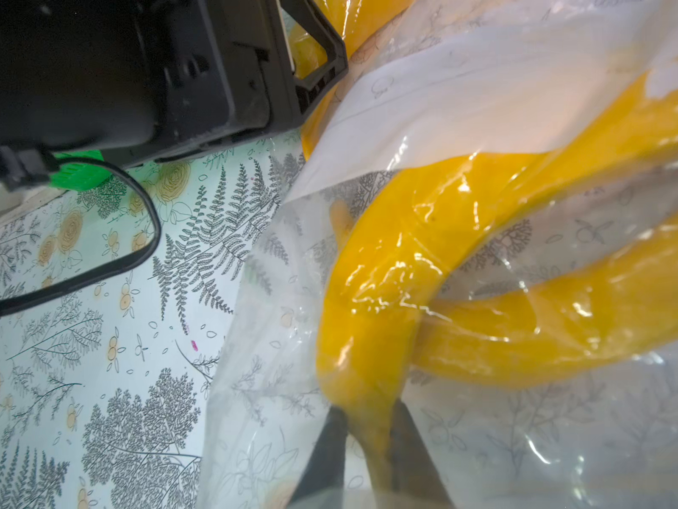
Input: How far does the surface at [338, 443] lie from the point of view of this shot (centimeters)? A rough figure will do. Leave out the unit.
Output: 7
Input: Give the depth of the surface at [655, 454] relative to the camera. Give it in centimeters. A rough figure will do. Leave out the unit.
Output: 9
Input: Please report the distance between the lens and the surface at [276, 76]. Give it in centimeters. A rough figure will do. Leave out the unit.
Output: 11
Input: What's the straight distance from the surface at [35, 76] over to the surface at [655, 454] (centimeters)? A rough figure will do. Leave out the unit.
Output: 21
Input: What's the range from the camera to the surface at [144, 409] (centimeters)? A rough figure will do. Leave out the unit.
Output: 21
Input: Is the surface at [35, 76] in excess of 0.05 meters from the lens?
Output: Yes.
